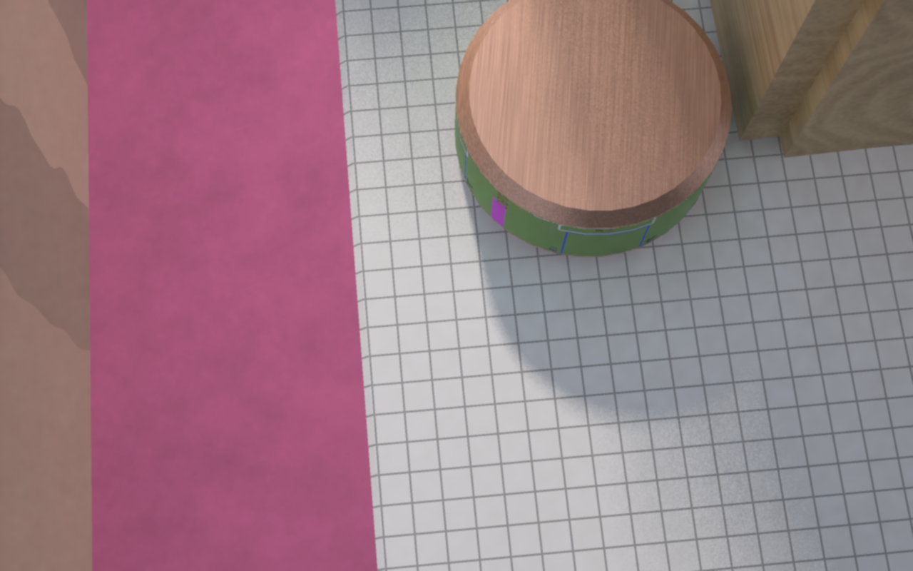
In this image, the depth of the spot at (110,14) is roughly 143cm.
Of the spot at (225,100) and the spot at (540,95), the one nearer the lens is the spot at (540,95).
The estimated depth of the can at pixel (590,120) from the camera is 39cm.
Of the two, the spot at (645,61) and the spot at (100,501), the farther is the spot at (100,501).
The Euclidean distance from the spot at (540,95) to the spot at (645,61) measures 3cm.
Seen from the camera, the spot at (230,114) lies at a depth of 140cm.
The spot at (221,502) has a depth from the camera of 127cm.
